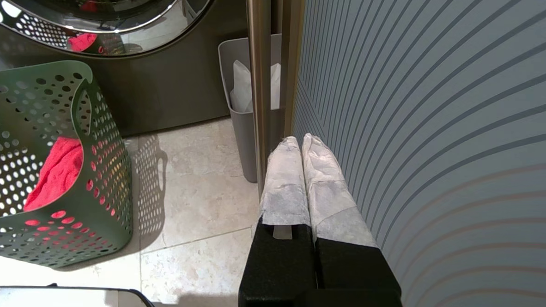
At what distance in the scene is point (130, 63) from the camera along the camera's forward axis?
2.414ft

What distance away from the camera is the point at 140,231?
2.495 ft

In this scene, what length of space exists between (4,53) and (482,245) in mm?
912

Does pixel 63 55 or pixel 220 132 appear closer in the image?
pixel 63 55

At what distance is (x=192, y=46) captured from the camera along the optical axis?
2.441 ft

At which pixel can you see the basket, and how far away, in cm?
(95, 212), 58.8 cm

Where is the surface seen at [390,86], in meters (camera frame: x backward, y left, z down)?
(-0.234, -0.092, -0.053)

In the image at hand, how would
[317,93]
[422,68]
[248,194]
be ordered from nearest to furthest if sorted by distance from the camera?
[422,68], [317,93], [248,194]

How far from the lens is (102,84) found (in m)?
0.765

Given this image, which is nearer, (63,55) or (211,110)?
(63,55)

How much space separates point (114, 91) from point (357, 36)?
721 mm

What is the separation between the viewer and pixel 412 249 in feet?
0.830

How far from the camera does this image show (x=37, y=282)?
0.688 meters

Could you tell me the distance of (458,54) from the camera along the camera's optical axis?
16.8cm

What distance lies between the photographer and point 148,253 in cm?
72.8

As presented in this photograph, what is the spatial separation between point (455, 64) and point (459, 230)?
4.24 inches

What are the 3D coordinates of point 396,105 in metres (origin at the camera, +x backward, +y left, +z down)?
(-0.232, -0.096, -0.038)

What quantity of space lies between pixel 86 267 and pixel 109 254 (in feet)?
0.181
